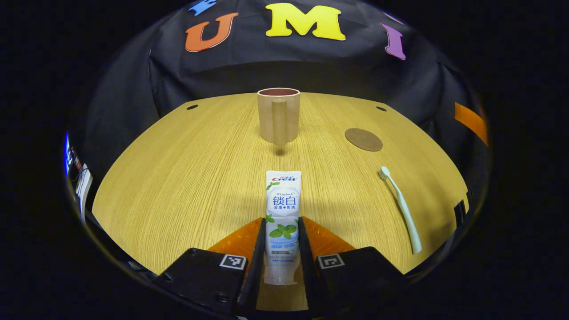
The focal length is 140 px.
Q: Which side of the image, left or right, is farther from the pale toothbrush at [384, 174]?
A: Left
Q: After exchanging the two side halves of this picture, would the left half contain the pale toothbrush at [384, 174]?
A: Yes
